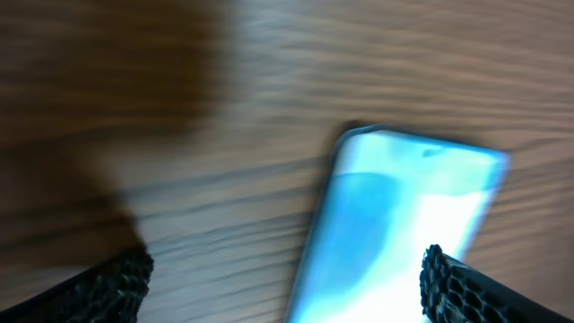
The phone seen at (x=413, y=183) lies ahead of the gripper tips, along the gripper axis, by 2.8 centimeters.
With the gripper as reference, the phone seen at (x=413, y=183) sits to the right.
